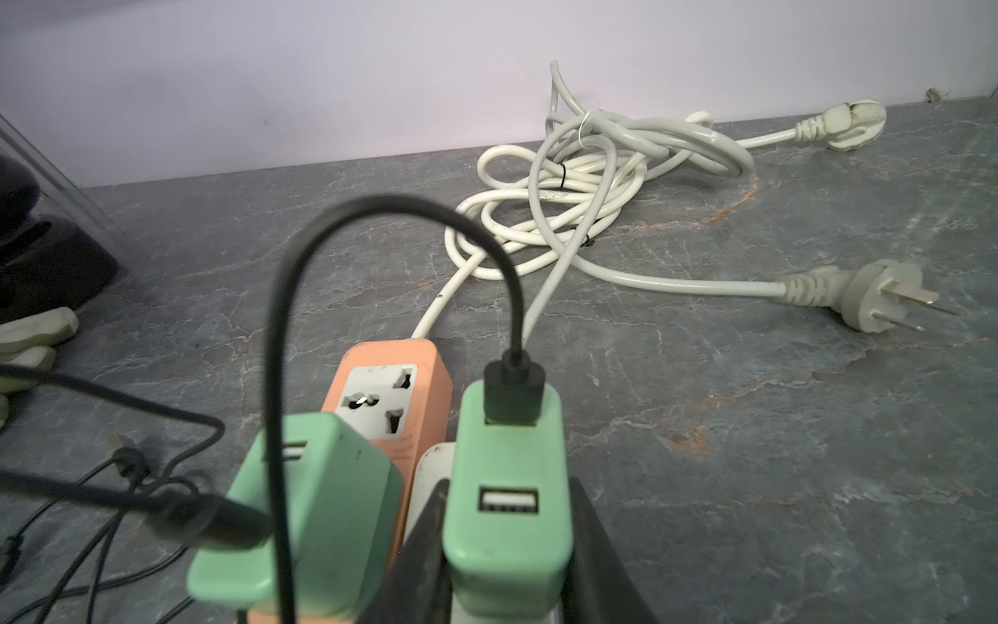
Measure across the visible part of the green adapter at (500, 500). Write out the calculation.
Actual size ≈ 2.4 cm
Edge pixels: (448, 498), (569, 504)
Size in pixels = sqrt((569 - 448)^2 + (504 - 498)^2) = 121 px
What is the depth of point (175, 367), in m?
0.233
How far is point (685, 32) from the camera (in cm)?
32.4
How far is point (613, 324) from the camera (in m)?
0.201
